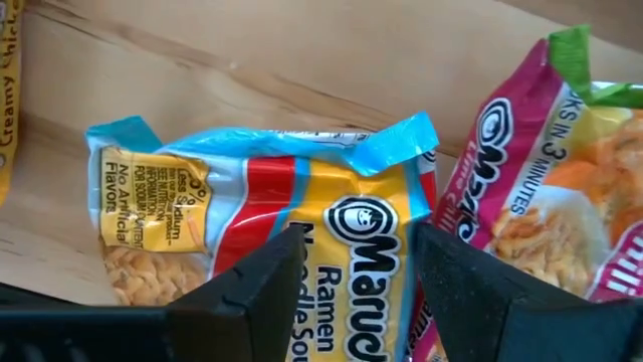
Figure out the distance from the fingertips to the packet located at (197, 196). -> 55 millimetres
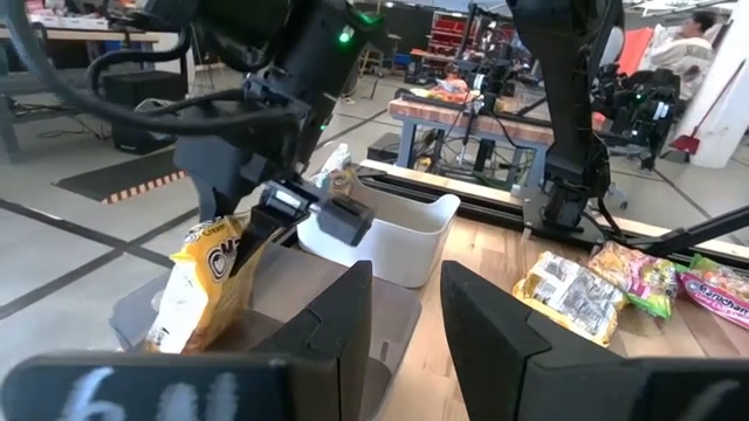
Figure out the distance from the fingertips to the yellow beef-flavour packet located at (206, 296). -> 212 millimetres
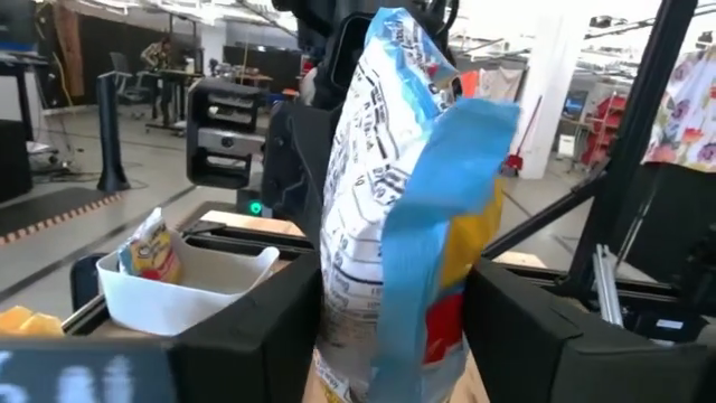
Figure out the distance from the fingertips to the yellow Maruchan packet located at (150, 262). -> 428 millimetres
